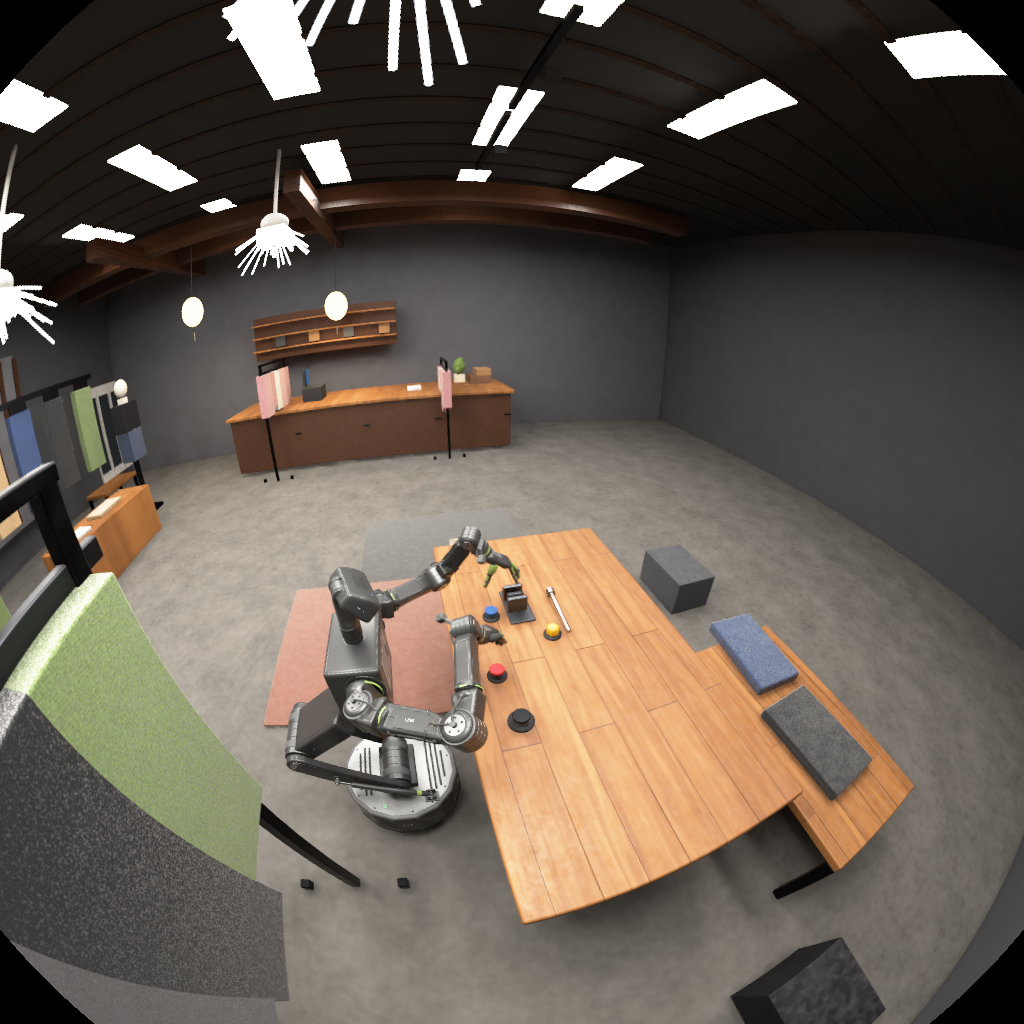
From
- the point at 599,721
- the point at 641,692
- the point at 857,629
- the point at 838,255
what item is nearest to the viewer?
the point at 599,721

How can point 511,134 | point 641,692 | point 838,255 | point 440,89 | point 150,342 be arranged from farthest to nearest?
point 150,342
point 838,255
point 511,134
point 440,89
point 641,692

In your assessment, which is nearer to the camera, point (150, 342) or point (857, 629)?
point (857, 629)

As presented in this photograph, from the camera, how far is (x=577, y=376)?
7.626 meters

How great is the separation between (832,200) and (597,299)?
5.013 meters

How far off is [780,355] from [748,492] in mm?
2378

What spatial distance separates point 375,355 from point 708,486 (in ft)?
19.336

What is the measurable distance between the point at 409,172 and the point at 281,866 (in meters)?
6.144

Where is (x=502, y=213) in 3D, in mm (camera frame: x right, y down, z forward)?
(-144, -4536, 4873)

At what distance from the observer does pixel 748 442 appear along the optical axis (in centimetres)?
600.9

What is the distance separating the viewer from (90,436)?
305.2 centimetres

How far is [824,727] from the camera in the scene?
3.894ft

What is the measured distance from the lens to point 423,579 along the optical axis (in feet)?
4.821

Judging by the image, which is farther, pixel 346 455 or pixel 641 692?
pixel 346 455

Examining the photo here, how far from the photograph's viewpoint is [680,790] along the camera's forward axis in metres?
0.920

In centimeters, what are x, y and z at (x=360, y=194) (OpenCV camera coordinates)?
(-185.7, -389.1, 354.0)

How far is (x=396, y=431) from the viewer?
570.9cm

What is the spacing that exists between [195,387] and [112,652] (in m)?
8.055

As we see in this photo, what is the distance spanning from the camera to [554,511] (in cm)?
429.7

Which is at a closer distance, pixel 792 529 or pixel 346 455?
pixel 792 529

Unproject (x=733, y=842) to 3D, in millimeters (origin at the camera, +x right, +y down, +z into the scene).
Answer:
(1041, 1553, 1203)

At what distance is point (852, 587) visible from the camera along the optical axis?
2.860 m

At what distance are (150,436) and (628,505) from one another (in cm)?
894.8
